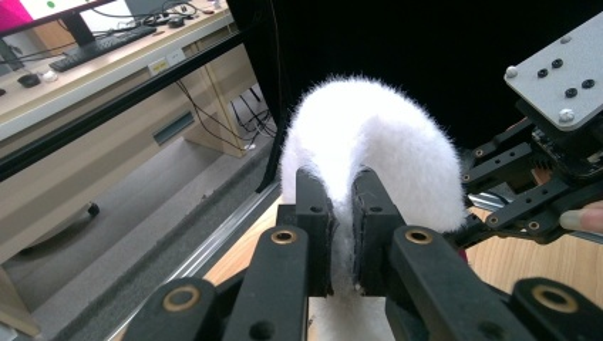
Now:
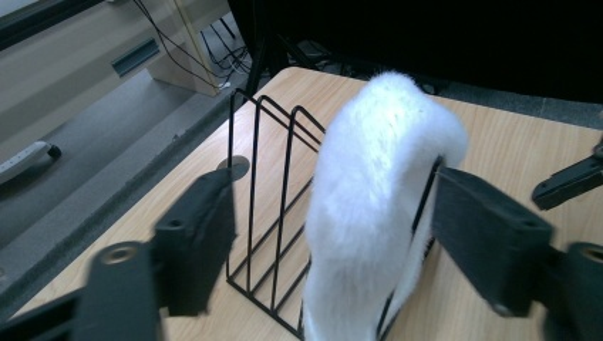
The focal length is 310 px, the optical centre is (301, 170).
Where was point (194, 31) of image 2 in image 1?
[225, 102]
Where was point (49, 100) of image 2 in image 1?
[98, 169]
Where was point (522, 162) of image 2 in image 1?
[526, 273]
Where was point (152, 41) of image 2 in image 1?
[189, 113]
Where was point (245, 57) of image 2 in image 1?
[269, 120]
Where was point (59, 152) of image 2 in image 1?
[97, 210]
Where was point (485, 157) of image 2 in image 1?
[493, 265]
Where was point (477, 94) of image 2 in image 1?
hidden
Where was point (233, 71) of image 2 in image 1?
[258, 134]
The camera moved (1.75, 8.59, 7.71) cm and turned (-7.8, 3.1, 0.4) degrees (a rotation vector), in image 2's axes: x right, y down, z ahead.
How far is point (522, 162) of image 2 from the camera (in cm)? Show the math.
Same point in image 1: (526, 273)
Lens distortion: small
With the camera's turn undone = (526, 273) rotated by (7.8, -3.1, -0.4) degrees = (495, 224)
Disparity in y = 224 - 162 = 62 px
Pixels from centre = 224 - 170 = 54 px
Depth = (focal length * move down - pixels from centre * move ahead) / disparity = (310 * 8.59 - 54 * 7.71) / 62 = (2662.9 - 416.34) / 62 = 2246.56 / 62 = 36.2 cm
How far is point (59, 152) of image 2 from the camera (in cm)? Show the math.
Same point in image 1: (97, 210)
Lens distortion: small
With the camera's turn undone = (97, 210) rotated by (7.8, -3.1, -0.4) degrees = (74, 170)
Disparity in y = 170 - 152 = 18 px
Pixels from centre = 170 - 170 = 0 px
Depth = (focal length * move down - pixels from centre * move ahead) / disparity = (310 * 8.59 - 0 * 7.71) / 18 = (2662.9 - 0) / 18 = 2662.9 / 18 = 147.9 cm
